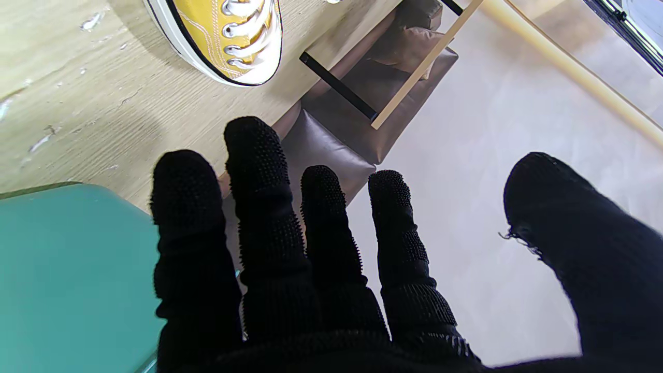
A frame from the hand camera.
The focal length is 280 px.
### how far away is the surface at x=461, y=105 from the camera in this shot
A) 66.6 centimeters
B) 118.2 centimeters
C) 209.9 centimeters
A

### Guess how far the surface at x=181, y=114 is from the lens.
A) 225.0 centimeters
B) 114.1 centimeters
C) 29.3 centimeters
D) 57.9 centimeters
C

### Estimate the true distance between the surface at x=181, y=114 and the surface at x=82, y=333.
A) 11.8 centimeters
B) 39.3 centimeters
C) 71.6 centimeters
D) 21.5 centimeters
D

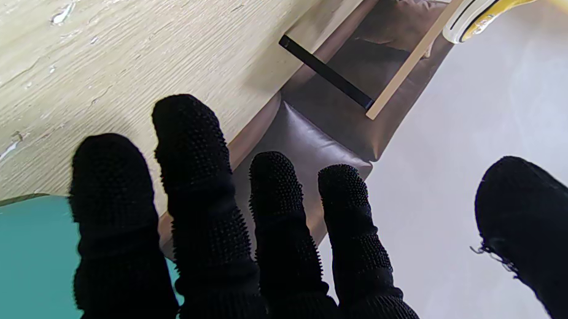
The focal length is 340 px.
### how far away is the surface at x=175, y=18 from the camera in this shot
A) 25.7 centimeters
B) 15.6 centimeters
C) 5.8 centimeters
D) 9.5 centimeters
A

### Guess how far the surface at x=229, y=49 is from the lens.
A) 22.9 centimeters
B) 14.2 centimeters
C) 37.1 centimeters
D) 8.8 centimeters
C

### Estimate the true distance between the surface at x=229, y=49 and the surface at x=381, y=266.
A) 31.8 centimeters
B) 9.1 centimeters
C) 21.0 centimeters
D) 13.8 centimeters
A

